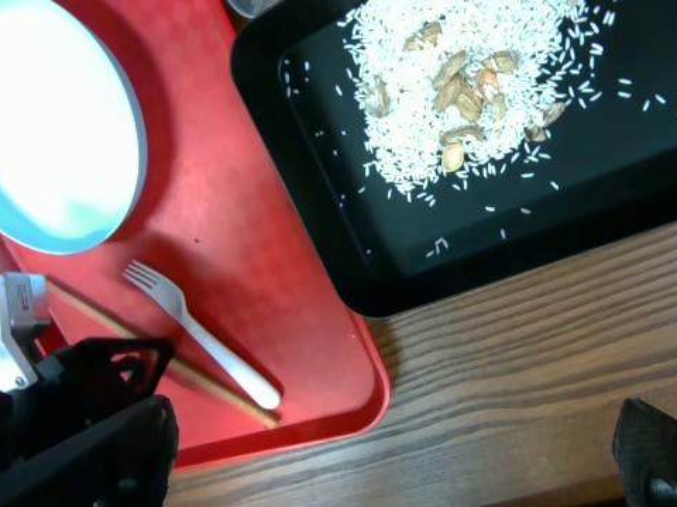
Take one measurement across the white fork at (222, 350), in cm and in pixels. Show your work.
Real size ≈ 16.3 cm
Endpoints: (131, 263), (279, 404)
Size in pixels = √((279 − 131)² + (404 − 263)²) = 204 px
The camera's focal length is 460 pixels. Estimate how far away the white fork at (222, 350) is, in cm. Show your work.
Depth = focal length × real size / size in pixels = 460 × 16.3 / 204 = 36.8 cm
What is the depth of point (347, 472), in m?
0.379
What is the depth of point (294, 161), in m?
0.287
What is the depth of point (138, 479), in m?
0.082
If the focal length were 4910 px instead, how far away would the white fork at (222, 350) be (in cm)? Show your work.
Depth = focal length × real size / size in pixels = 4910 × 16.3 / 204 = 392.3 cm
